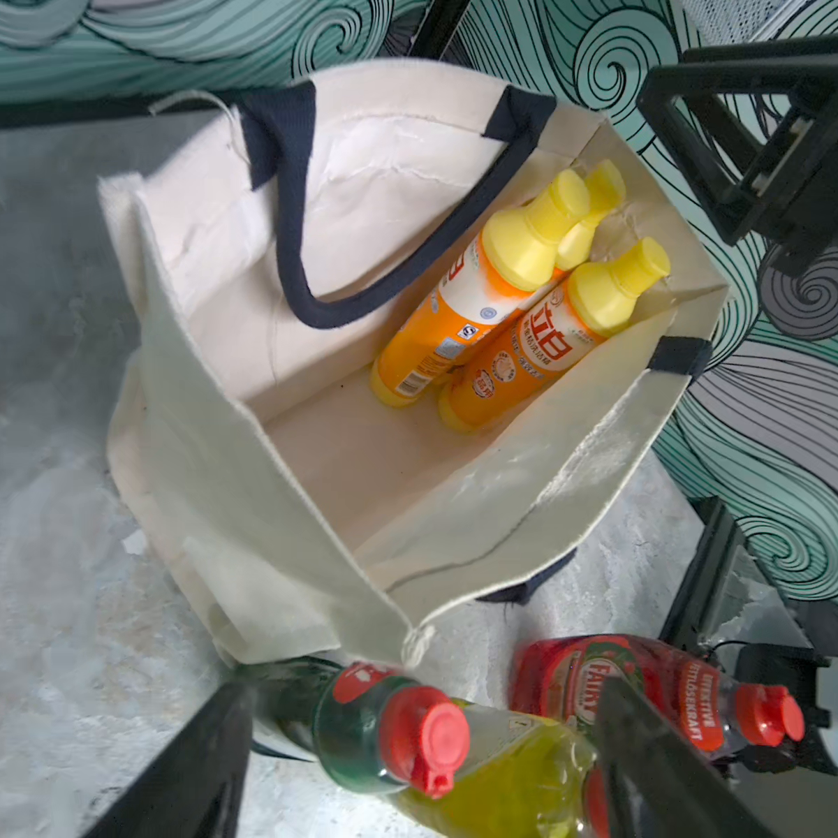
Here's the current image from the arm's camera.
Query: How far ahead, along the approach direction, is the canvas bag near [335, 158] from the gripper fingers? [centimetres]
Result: Approx. 18.5 cm
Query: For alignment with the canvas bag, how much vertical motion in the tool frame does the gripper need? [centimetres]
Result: Up 9.4 cm
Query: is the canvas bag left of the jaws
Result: Yes
